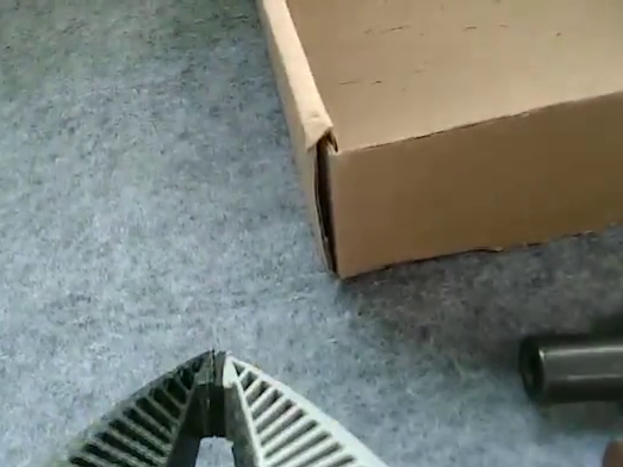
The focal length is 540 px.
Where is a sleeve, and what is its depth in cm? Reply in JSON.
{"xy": [577, 368], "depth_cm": 12.9}
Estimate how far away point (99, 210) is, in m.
0.202
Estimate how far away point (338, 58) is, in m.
0.205
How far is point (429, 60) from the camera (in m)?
0.196
